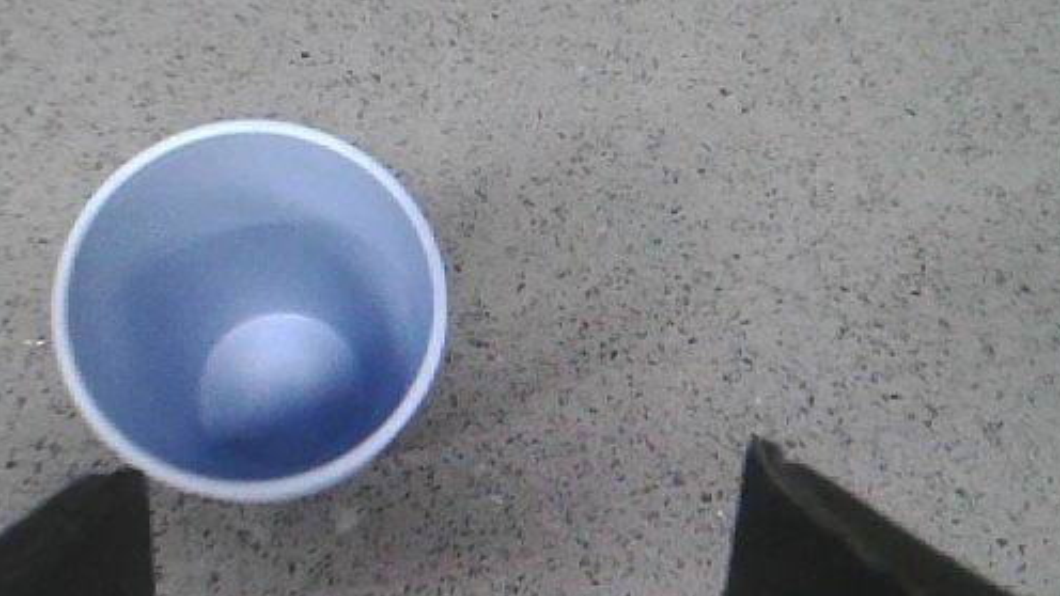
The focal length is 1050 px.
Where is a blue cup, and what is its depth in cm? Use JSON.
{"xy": [255, 310], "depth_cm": 31.1}
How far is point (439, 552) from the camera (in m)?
0.30
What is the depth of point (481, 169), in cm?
33.8
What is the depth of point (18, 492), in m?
0.30
